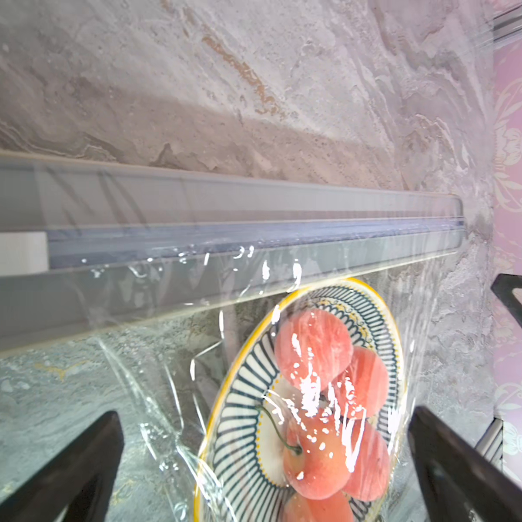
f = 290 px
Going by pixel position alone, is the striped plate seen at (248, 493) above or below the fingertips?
below

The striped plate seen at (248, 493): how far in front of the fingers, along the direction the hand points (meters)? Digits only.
0.043

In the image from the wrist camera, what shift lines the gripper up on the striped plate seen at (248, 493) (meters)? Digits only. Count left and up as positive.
0.012, -0.129

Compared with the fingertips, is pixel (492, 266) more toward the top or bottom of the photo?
top

